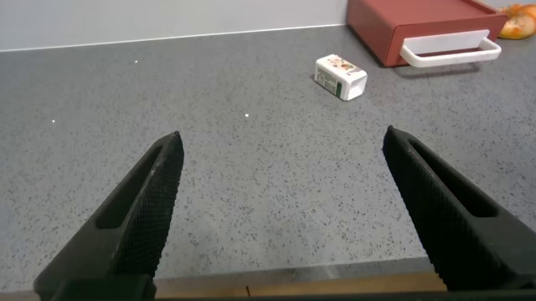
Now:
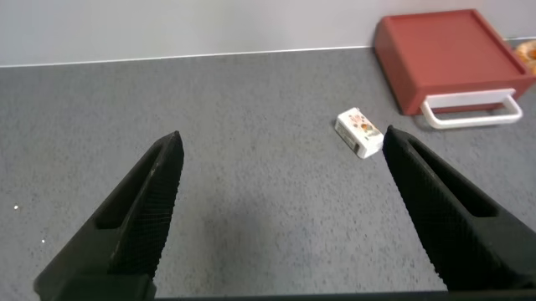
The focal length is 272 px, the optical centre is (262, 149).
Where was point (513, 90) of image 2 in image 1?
[488, 31]
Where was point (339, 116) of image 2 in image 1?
[317, 61]
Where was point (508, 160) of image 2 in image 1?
[498, 94]
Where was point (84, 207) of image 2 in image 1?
[25, 159]
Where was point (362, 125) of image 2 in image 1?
[342, 65]
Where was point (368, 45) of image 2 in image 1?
[342, 23]
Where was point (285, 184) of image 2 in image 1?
[263, 125]
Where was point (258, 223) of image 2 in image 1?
[232, 160]
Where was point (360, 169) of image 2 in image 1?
[345, 109]
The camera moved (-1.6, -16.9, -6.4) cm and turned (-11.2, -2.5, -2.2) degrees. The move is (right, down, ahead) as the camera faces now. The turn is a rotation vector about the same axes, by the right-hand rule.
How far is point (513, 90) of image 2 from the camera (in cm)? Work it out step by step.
Match in image 1: (488, 31)
Lens distortion: small
Without the rotation = (488, 31) rotated by (11.2, 2.5, 2.2) degrees = (543, -35)
Disparity in y = -35 - 90 = -125 px
Pixels from centre = -35 - 149 = -184 px
Depth = (focal length · move down - pixels from centre · move ahead) / disparity = (272 · (-16.9) - (-184) · (-6.4)) / (-125) = (-4596.8 - 1177.6) / (-125) = -5774.4 / (-125) = 46.2 cm
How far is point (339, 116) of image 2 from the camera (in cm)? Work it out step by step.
Match in image 1: (317, 61)
Lens distortion: small
Without the rotation = (317, 61) rotated by (11.2, 2.5, 2.2) degrees = (340, -1)
Disparity in y = -1 - 116 = -117 px
Pixels from centre = -1 - 149 = -150 px
Depth = (focal length · move down - pixels from centre · move ahead) / disparity = (272 · (-16.9) - (-150) · (-6.4)) / (-117) = (-4596.8 - 960) / (-117) = -5556.8 / (-117) = 47.5 cm
